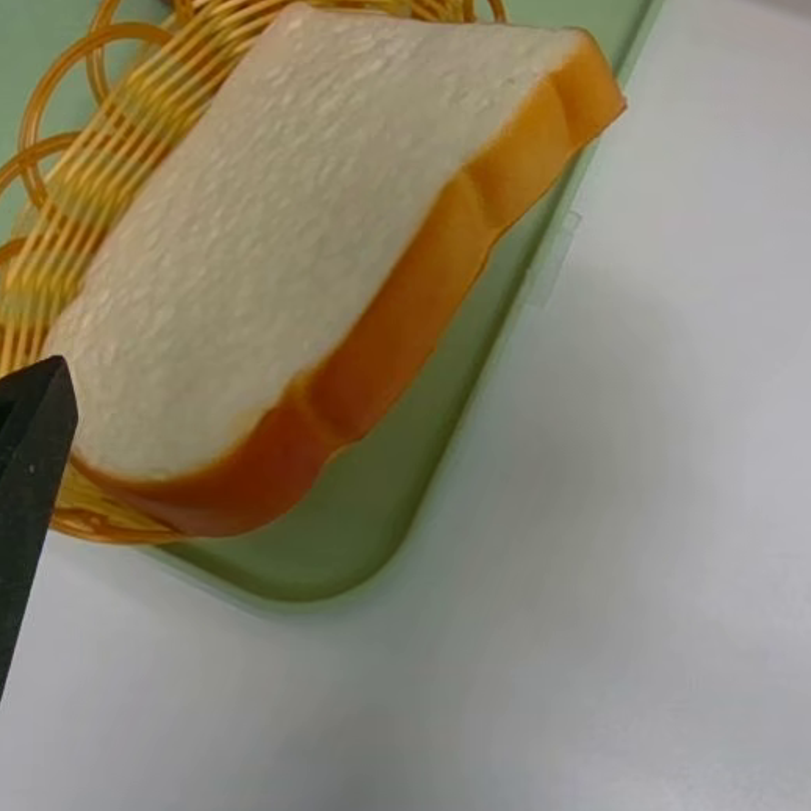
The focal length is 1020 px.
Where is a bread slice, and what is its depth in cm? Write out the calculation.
Location: (393, 130)
Opposite edges: (113, 493), (479, 24)
Size in pixels = √((479 - 113)² + (493 - 24)²) = 595 px
True size ≈ 12.9 cm
Distance from the camera = focal length × true size / size in pixels = 1020 × 12.9 / 595 = 22.1 cm
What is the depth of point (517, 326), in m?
0.289
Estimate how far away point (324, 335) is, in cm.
20.1
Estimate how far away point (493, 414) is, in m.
0.284
